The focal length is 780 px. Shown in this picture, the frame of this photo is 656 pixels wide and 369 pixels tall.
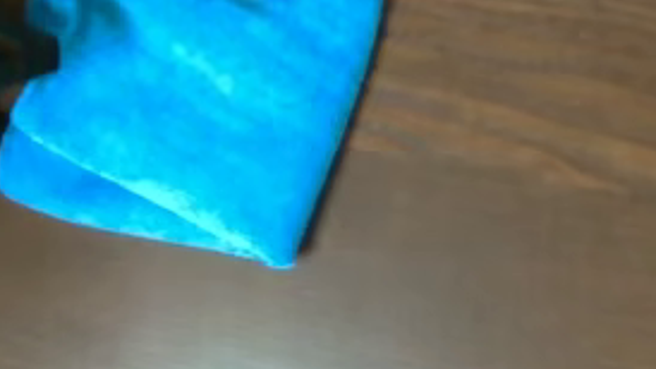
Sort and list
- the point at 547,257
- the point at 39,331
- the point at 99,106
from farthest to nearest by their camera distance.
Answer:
the point at 39,331 > the point at 99,106 > the point at 547,257

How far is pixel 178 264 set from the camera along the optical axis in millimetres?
404

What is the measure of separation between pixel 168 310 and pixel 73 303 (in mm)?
52

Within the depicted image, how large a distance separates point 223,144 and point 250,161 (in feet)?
0.048

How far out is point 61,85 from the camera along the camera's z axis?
391mm

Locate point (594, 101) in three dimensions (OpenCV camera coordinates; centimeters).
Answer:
(12.7, -3.9, 36.5)

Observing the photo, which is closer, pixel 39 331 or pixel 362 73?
pixel 362 73

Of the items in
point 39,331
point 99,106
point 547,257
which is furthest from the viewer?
point 39,331

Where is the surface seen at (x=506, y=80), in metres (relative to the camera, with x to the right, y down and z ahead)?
(0.087, -0.050, 0.376)

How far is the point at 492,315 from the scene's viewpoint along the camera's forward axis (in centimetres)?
36.3

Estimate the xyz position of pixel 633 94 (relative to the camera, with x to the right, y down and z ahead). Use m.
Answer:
(0.145, -0.043, 0.361)

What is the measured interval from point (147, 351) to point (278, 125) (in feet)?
0.438

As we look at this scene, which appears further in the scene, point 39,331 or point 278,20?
point 39,331

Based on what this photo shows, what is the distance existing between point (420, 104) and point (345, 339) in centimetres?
12.1

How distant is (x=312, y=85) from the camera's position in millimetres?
381

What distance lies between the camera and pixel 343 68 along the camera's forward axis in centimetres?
38.2

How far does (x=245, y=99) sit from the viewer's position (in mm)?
383

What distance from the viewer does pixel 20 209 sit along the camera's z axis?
1.405 feet

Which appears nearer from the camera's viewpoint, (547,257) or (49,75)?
(547,257)

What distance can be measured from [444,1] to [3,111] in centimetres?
22.9

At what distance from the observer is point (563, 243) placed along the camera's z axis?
35.9 centimetres

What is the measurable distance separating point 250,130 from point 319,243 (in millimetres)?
63

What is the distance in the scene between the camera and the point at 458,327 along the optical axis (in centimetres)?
36.6
